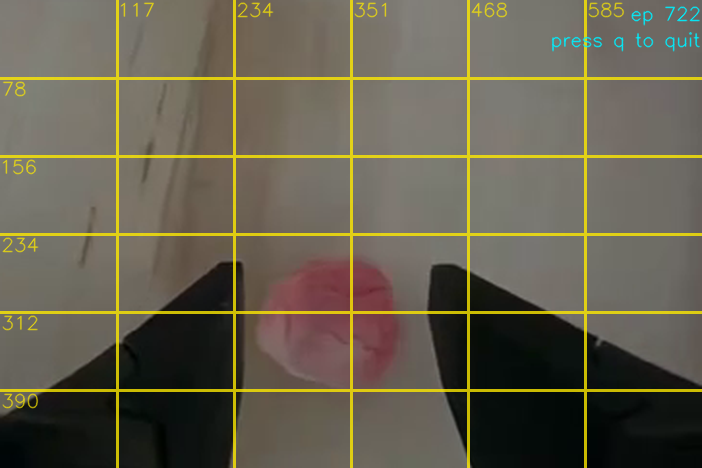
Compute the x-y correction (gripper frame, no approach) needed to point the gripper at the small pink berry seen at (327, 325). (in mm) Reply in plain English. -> 0 mm left and 16 mm down to line up with the small pink berry seen at (327, 325).
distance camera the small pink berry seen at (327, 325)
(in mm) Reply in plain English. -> Roughly 131 mm.
